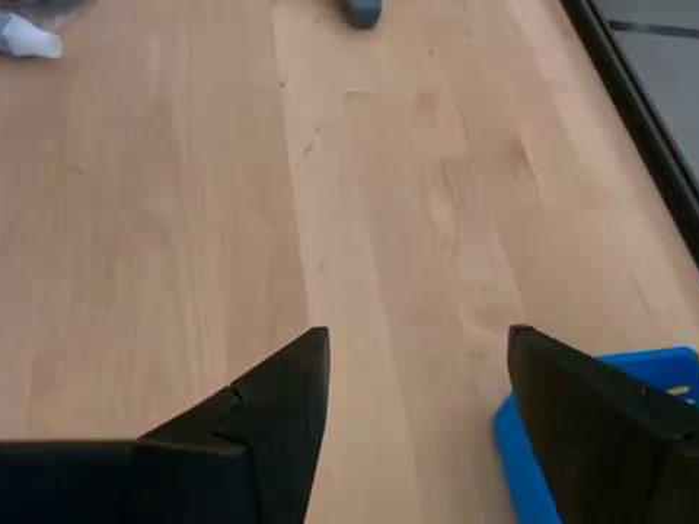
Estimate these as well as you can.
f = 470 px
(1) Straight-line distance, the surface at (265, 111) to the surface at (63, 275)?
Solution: It's about 17.0 centimeters.
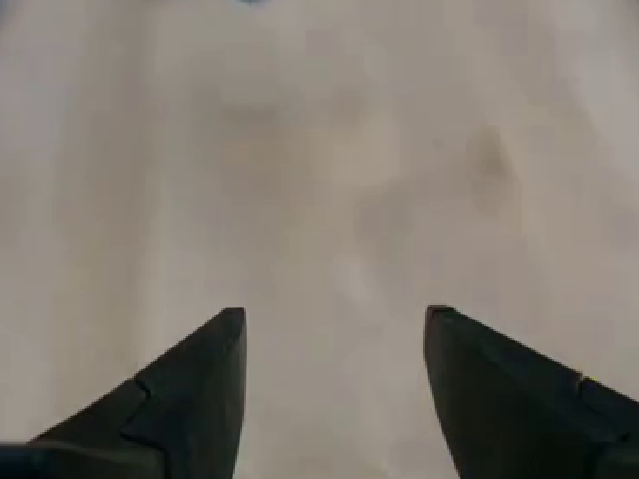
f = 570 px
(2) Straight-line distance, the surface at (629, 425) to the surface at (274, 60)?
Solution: It's about 30.7 centimeters.
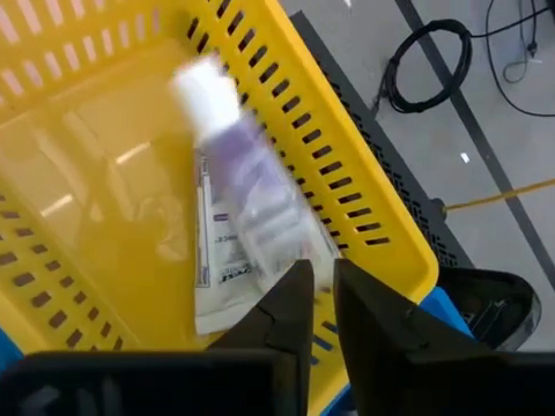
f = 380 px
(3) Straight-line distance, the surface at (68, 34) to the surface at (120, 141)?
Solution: It's about 4.1 centimeters.
